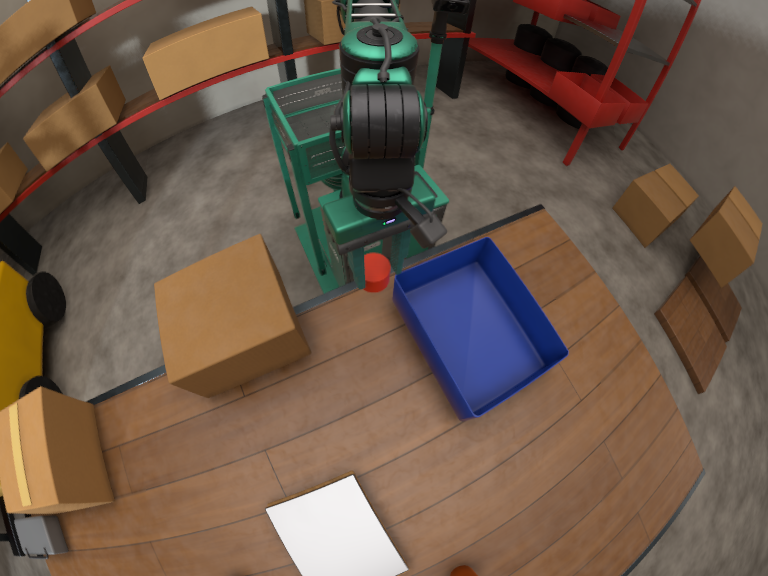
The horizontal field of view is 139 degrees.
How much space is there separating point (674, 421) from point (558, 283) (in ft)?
2.069

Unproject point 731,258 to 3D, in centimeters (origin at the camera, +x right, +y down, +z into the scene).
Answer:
(240.5, -20.4, 122.5)

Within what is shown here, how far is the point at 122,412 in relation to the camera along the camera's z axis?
0.627 m

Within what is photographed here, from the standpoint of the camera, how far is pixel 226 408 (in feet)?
2.192

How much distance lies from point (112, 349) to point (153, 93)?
181.8cm

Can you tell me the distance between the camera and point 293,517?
1.745 feet

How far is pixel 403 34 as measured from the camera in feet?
0.808

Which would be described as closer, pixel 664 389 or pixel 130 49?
pixel 664 389

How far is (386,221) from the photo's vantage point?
359mm

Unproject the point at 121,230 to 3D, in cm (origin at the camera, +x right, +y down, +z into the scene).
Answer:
(-212.9, -46.6, 192.1)

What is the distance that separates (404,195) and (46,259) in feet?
11.754

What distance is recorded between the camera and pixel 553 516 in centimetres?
55.3

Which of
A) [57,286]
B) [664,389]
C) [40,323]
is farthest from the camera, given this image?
[57,286]

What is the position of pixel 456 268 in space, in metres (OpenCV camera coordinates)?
(0.199, -0.054, 0.855)

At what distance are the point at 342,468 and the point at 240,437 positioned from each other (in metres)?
0.252

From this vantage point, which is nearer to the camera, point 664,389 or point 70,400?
point 70,400

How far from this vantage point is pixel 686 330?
155.5cm

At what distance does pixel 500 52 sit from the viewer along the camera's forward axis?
254.0 centimetres

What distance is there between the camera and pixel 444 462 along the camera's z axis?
24.87 inches

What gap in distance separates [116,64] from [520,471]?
3709mm

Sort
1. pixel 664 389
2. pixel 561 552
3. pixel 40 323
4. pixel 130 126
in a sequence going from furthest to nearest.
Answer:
pixel 130 126, pixel 40 323, pixel 664 389, pixel 561 552

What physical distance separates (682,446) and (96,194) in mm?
4384

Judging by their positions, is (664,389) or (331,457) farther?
(664,389)
